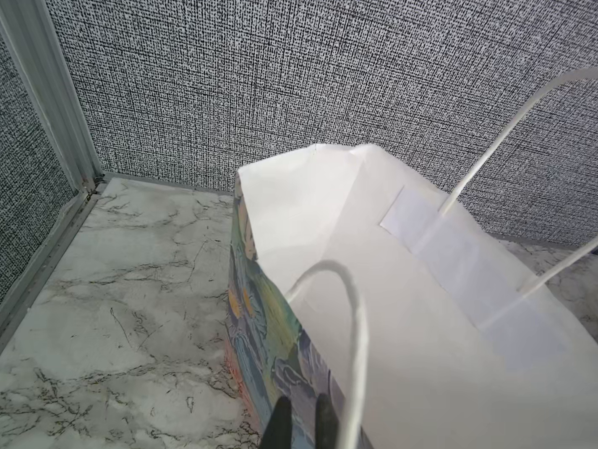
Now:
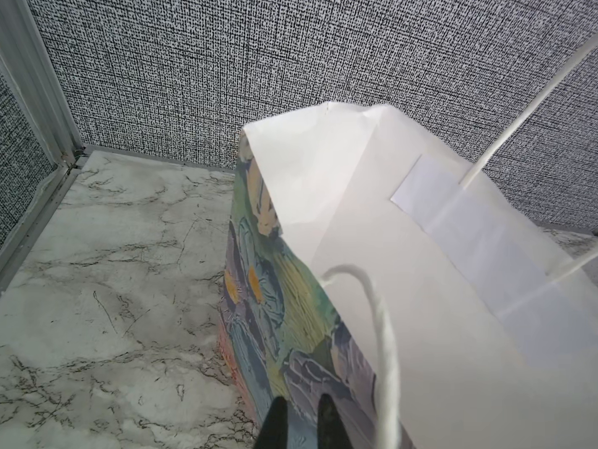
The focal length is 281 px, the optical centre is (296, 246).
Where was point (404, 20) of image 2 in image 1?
[397, 60]
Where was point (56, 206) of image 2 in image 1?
[77, 229]
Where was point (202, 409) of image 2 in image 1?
[210, 420]
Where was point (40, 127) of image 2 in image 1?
[65, 157]
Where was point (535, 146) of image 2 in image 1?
[527, 169]
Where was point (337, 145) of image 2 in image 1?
[334, 178]
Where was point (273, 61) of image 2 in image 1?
[278, 97]
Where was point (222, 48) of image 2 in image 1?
[232, 86]
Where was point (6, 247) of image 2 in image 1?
[31, 267]
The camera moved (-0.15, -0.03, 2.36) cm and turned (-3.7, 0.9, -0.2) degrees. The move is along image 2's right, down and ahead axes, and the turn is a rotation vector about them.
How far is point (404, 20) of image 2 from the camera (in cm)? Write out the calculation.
Same point in image 1: (397, 60)
Lens distortion: small, but non-square pixels can throw off triangulation
Estimated depth ≈ 37.1 cm
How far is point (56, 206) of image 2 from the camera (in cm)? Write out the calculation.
Same point in image 1: (77, 229)
Lens distortion: small
Corrected for the turn = (77, 229) rotated by (3.7, -0.9, 0.2) degrees = (69, 210)
Shift in x = 69 − 56 = 13 px
Pixels from centre = 69 − 296 = -227 px
Depth = (focal length × move right − pixels from centre × move ahead) ÷ shift = (281 × (-0.15) − (-227) × 2.36) ÷ 13 = (-42.15 − (-535.72)) ÷ 13 = 493.57 ÷ 13 = 38.0 cm
